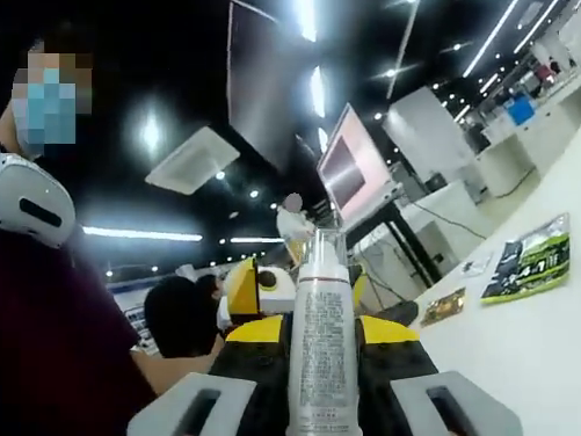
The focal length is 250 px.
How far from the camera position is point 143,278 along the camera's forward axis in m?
4.203

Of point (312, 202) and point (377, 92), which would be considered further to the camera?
point (312, 202)

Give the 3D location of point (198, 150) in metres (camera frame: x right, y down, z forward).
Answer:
(-1.051, -0.751, 2.571)

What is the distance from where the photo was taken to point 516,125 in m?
1.685

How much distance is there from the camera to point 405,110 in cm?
397.4

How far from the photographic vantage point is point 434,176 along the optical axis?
374.1 cm

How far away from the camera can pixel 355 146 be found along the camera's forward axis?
59.7 cm

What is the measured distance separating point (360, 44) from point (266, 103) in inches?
108.88

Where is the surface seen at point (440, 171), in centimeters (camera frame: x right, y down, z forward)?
(258.9, -82.4, 365.7)

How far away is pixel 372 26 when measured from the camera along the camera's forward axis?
224.5cm

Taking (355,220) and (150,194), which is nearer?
(355,220)

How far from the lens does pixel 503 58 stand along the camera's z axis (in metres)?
3.086

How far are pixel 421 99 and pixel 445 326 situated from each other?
5000 millimetres

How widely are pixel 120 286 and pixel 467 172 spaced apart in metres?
6.422

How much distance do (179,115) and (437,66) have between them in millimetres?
4592

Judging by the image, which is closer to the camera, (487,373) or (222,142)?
(487,373)

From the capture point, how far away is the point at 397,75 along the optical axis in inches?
136.41
